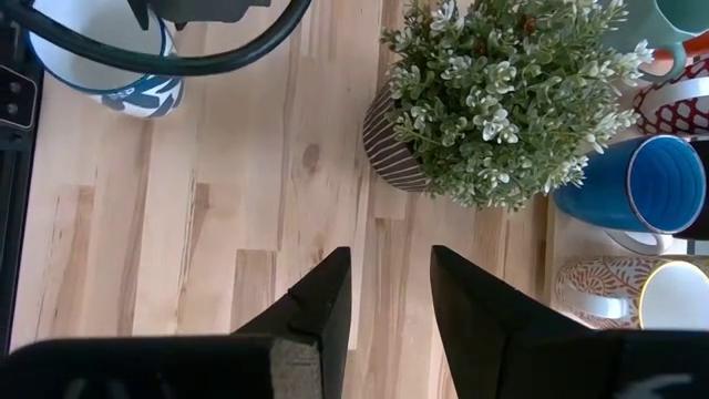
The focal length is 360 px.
If y coordinates were measured upward from the bottom edge of the photo, which of the teal mug at (x=666, y=21) or the yellow-rimmed white mug at (x=622, y=292) would have the larger y?
Answer:
the teal mug
Quick one, camera's view: which side of the teal mug at (x=666, y=21) is farther from the gripper, left or right?
Answer:
right
If this photo were printed on thin paper and viewed from the front, which side would the teal mug at (x=666, y=21) be on, right or left?
Answer:
right
Nudging the yellow-rimmed white mug at (x=622, y=292) sideways with fingers on its left side in the camera's view: toward the gripper or away from the gripper?
Answer:
away from the gripper
